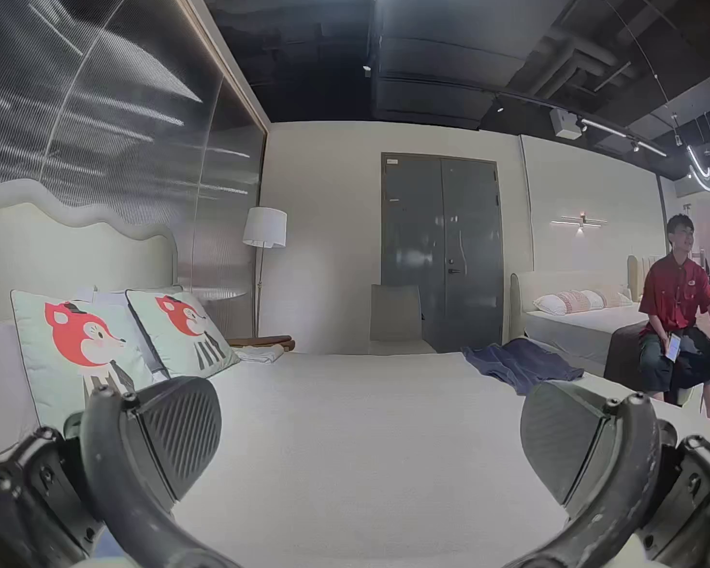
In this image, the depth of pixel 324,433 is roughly 0.62 metres.
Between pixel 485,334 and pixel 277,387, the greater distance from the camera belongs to pixel 485,334.
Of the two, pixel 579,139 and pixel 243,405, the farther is pixel 579,139.
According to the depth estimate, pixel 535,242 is 2.84 metres from the camera.
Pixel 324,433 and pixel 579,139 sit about 4.80 metres from each other.
